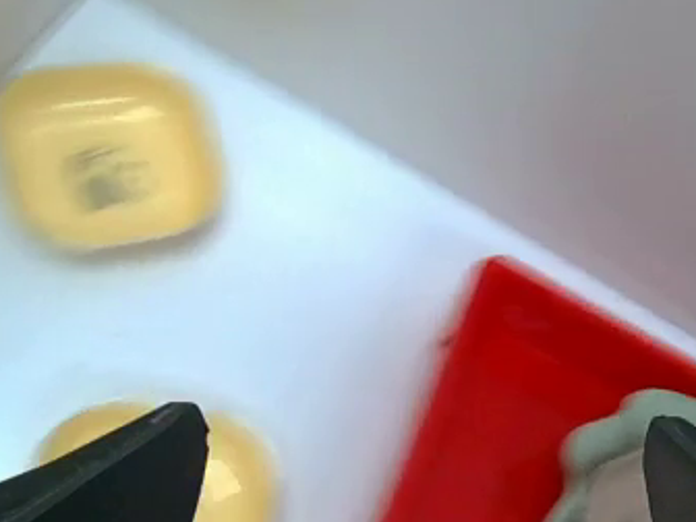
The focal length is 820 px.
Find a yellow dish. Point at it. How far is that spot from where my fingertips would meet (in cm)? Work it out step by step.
Where the fingertips would meet: at (420, 426), depth ≈ 14.9 cm
Yellow dish: at (110, 160), depth ≈ 58.8 cm
Forward = object depth − fingertip depth = 58.8 − 14.9 = 43.9 cm
Right of the fingertips ≈ -24.3 cm
Down from the fingertips ≈ -14.3 cm
Straight-line distance = √(forward² + right² + down²) = √(43.9² + (-24.3)² + (-14.3)²) = 52.2 cm
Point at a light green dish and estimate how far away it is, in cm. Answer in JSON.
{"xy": [616, 436], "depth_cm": 60.3}
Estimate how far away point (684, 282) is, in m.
0.689
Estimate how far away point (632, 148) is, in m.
0.586
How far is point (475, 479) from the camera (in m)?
0.614
